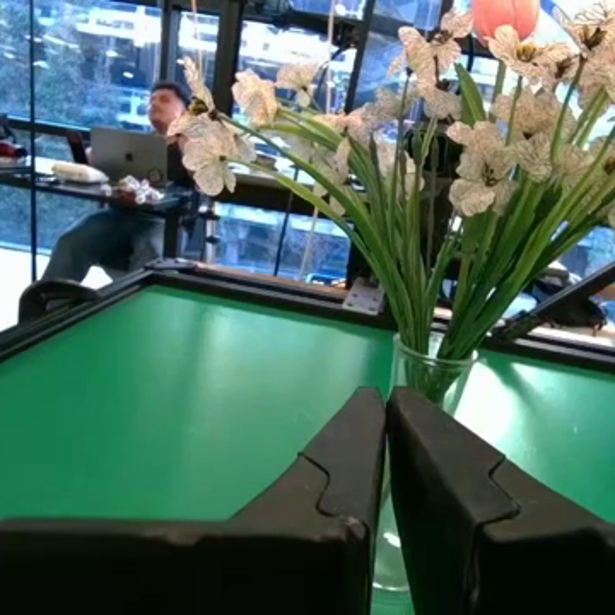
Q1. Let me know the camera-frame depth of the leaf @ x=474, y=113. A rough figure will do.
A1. Somewhere near 25 cm.

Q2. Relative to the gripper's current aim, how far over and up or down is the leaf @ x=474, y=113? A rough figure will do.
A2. Translate 5 cm to the right and 5 cm up.

